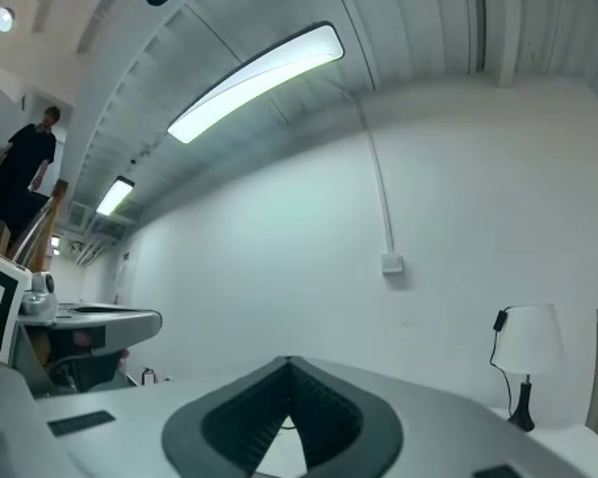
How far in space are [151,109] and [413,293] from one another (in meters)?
2.158

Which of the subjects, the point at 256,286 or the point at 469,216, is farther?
the point at 256,286

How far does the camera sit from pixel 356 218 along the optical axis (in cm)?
98.6

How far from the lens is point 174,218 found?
6.341 feet

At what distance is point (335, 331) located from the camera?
2.754ft

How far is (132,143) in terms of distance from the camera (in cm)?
150.2

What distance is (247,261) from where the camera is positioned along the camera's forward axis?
4.003ft

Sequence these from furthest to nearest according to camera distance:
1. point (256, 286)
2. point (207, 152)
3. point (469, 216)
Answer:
point (207, 152), point (256, 286), point (469, 216)

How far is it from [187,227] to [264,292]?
1.152m

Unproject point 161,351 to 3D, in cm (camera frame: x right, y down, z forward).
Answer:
(-123.4, 99.6, 137.8)

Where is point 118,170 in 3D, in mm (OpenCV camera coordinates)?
(-2090, -860, 1772)

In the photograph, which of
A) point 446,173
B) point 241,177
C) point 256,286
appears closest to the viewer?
point 446,173

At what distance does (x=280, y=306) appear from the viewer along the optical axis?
1.011 meters

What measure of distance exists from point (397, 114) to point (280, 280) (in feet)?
4.048

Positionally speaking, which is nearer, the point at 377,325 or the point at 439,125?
the point at 377,325

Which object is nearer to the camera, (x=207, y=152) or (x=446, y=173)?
(x=446, y=173)

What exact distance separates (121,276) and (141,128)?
223.5cm

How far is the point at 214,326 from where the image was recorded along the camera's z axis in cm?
117.6

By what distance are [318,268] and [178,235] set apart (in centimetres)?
151.9

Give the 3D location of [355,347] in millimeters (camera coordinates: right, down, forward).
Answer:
(251, 466, 775)

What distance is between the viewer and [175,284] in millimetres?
1536

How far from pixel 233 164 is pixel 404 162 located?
1.373 meters

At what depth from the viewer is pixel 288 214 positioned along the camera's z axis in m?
1.194
